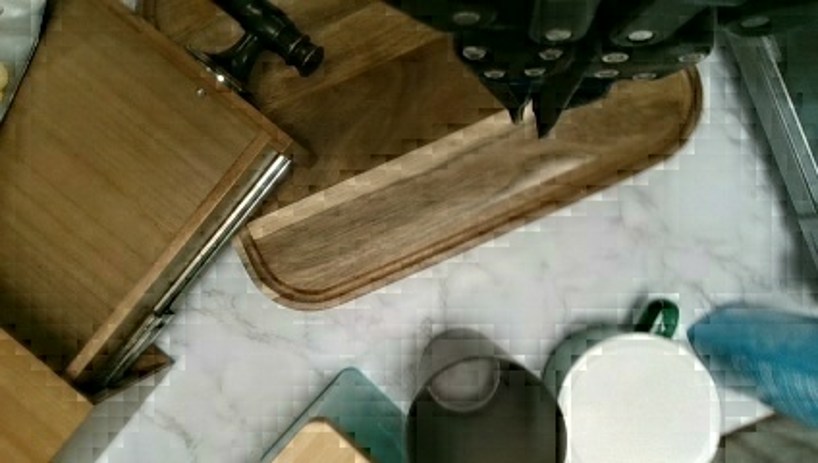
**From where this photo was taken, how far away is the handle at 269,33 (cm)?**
40.8

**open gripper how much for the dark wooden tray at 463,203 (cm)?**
9.1

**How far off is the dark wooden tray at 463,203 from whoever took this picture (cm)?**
48.3

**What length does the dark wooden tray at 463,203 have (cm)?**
39.7

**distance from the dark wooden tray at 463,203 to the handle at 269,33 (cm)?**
19.5

